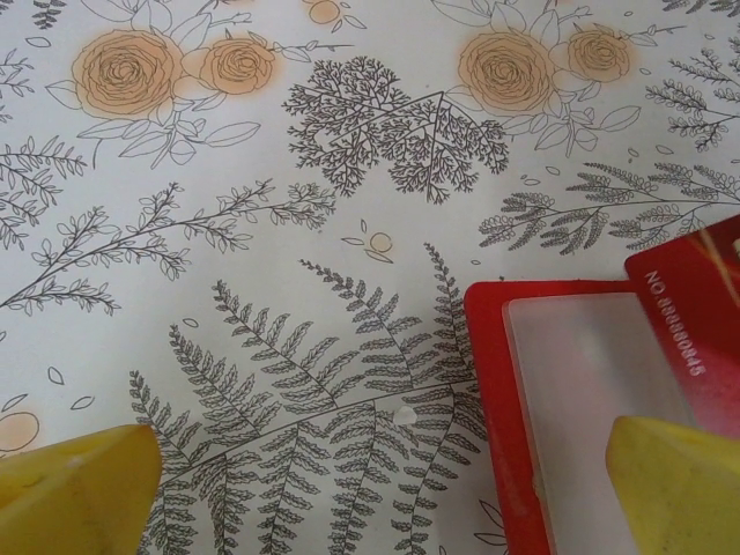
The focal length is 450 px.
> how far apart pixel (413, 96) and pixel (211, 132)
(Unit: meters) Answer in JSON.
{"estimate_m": 0.078}
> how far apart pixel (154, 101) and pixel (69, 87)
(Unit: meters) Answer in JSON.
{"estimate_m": 0.032}
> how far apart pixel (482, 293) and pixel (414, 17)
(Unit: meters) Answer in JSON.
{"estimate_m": 0.128}
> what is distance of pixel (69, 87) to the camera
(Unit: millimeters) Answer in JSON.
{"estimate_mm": 166}
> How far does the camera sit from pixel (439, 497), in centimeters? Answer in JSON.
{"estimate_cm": 13.6}
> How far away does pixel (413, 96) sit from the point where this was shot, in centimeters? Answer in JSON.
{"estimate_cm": 17.5}
